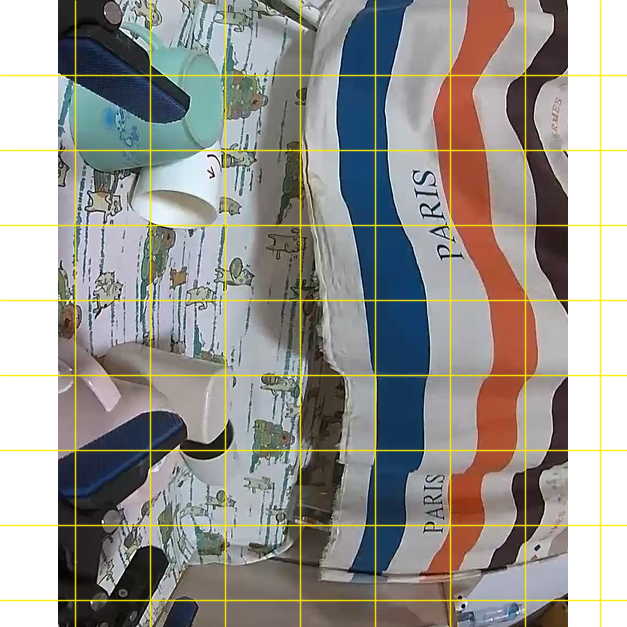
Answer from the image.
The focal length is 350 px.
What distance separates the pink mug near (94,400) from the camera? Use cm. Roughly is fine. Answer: 17 cm.
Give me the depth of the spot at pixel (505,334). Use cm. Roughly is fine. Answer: 35 cm.
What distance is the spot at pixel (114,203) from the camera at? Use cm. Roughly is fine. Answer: 24 cm.
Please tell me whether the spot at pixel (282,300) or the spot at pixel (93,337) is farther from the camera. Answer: The spot at pixel (282,300).
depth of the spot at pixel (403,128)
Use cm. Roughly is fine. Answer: 36 cm.
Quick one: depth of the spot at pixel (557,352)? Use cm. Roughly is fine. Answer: 35 cm.
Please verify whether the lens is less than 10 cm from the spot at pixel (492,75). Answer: No.
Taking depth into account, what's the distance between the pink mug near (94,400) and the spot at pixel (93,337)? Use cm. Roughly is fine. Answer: 9 cm.
